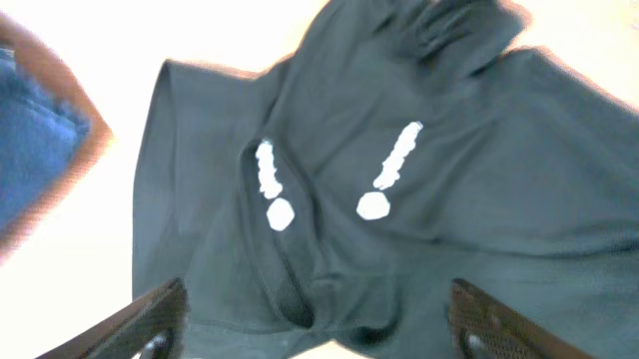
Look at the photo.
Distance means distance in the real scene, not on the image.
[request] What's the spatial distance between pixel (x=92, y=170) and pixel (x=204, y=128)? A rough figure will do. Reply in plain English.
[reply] The estimated distance from pixel (x=204, y=128) to pixel (x=92, y=170) is 8 centimetres.
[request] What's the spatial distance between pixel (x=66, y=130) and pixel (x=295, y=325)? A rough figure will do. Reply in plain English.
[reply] The estimated distance from pixel (x=295, y=325) to pixel (x=66, y=130) is 21 centimetres.
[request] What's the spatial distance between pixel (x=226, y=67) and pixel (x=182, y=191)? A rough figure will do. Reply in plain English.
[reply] The estimated distance from pixel (x=182, y=191) to pixel (x=226, y=67) is 10 centimetres.
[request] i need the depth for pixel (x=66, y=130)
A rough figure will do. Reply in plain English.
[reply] From the lens, pixel (x=66, y=130) is about 20 centimetres away.
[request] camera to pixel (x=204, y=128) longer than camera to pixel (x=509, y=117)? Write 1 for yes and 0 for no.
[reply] 0
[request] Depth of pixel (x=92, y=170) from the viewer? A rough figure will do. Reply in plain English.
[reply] Pixel (x=92, y=170) sits 23 centimetres from the camera.
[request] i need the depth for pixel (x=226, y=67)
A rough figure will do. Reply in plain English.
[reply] In this image, the depth of pixel (x=226, y=67) is roughly 26 centimetres.
